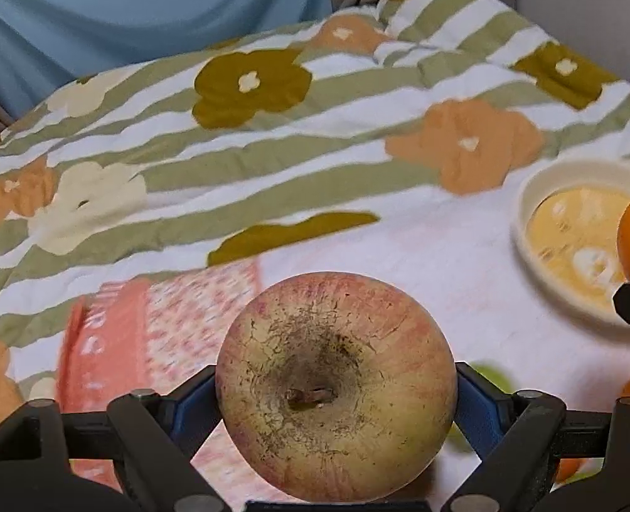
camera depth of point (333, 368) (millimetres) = 119
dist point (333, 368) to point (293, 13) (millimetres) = 1518
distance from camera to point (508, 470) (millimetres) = 68
